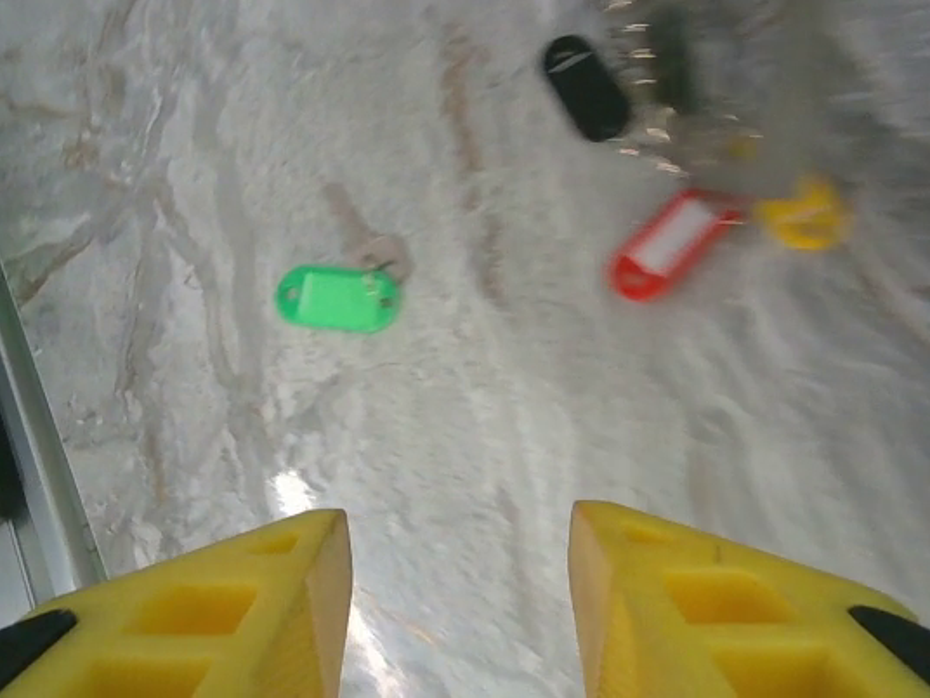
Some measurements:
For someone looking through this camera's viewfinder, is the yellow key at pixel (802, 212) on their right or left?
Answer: Right.
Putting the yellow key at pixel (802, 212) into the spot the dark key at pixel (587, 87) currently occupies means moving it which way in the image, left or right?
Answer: Left.
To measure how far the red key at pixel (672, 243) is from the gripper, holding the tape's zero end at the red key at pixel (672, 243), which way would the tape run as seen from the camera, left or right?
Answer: Left.
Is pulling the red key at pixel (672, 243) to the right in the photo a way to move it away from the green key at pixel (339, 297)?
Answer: Yes.
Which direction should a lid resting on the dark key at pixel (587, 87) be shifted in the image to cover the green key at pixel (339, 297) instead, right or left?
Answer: Left.
